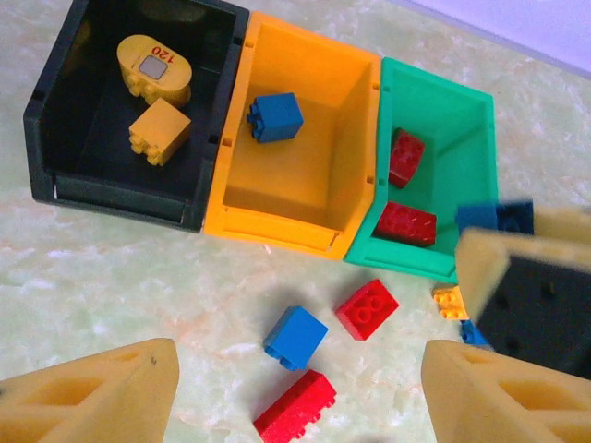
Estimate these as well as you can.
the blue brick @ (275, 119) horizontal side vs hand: left
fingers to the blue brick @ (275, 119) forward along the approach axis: 25.9 cm
